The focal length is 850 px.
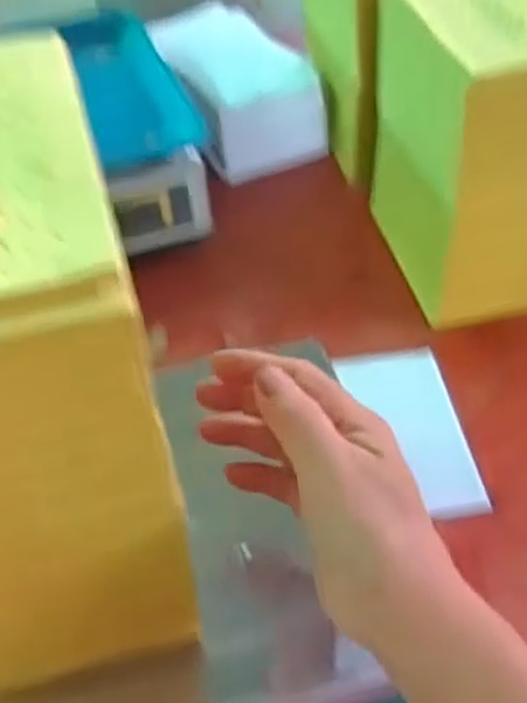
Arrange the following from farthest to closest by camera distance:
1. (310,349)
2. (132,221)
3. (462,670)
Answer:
(132,221) → (310,349) → (462,670)

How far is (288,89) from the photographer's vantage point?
0.841 m

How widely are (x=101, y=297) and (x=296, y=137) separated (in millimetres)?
609

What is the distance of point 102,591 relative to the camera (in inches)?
15.47

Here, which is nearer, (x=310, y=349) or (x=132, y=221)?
(x=310, y=349)

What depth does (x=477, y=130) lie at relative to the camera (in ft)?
1.991

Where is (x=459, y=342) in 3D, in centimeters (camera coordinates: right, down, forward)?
(16.2, -0.8, 70.1)

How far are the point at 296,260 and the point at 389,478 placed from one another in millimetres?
447

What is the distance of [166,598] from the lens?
410mm

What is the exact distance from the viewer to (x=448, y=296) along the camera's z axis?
71.3 centimetres

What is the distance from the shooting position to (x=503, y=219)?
674 mm

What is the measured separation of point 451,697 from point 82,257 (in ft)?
0.713

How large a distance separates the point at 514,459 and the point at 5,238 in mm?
443

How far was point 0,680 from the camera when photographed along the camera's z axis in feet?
1.322

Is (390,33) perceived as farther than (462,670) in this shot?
Yes

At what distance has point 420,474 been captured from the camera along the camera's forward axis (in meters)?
0.626

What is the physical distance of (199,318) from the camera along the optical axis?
0.730m

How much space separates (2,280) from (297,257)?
1.693 ft

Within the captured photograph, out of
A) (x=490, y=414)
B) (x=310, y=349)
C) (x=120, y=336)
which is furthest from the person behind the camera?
(x=490, y=414)

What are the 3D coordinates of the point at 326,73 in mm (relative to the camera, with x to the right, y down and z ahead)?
(61, -269, 835)

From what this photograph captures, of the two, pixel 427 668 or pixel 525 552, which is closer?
pixel 427 668

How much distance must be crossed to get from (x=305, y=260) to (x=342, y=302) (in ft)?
0.205

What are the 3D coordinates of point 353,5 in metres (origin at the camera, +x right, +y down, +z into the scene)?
(0.078, -0.297, 0.741)
